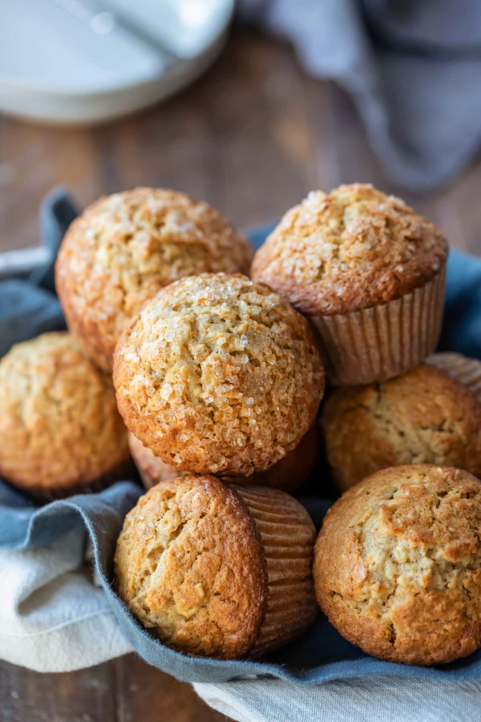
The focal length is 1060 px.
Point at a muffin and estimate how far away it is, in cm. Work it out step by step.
Location: (219, 376)
Edge pixels: (118, 344), (318, 406)
Span in pixels = sqrt((318 - 118)^2 + (406 - 344)^2) = 209 px
True span: about 7.4 cm
Depth = focal length * true span / span in pixels = 1060 * 7.4 / 209 = 37.5 cm
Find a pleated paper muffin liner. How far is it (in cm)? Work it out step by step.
Location: (283, 565)
Edge pixels: (277, 490), (288, 640)
Span in pixels = sqrt((288 - 277)^2 + (640 - 490)^2) = 150 px
True span: about 5.6 cm
Depth = focal length * true span / span in pixels = 1060 * 5.6 / 150 = 39.6 cm
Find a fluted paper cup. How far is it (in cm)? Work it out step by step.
Location: (382, 335)
Edge pixels: (326, 364), (443, 305)
Span in pixels = sqrt((443 - 326)^2 + (364 - 305)^2) = 131 px
True span: about 5.3 cm
Depth = focal length * true span / span in pixels = 1060 * 5.3 / 131 = 42.9 cm
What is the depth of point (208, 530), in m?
0.374
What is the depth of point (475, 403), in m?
0.435
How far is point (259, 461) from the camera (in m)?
0.385
